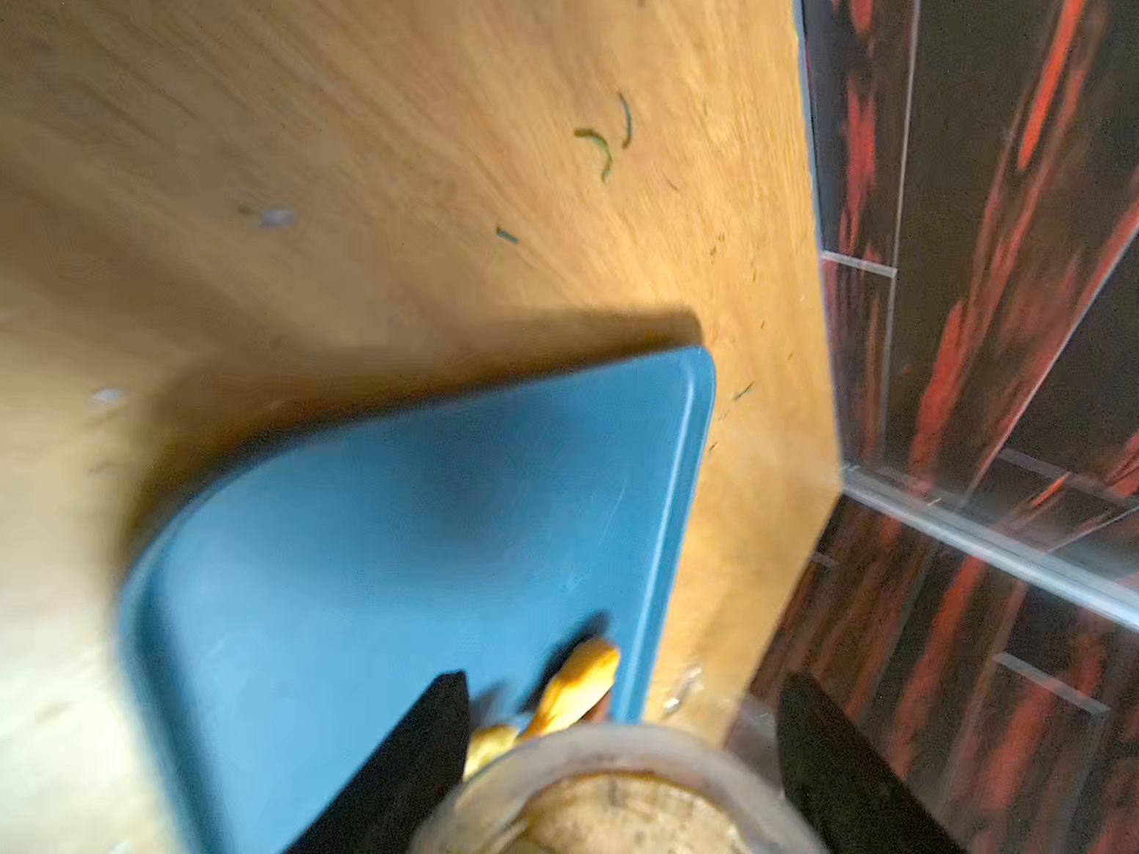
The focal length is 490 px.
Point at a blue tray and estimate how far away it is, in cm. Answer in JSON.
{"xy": [424, 541], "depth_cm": 15.0}
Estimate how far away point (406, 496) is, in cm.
13.8
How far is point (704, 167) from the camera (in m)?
0.198
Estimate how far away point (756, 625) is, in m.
0.635
